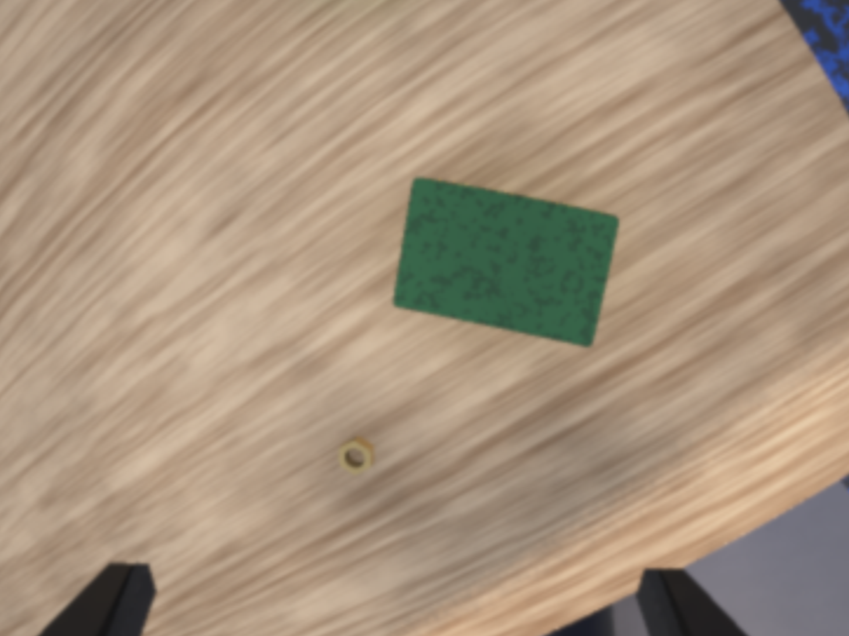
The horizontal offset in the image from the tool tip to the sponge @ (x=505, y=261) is 4 cm right.
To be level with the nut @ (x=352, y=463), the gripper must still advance 21 cm.
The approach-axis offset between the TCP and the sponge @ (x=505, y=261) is 19 cm.
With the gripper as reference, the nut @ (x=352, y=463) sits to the left.
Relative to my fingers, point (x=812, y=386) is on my right.
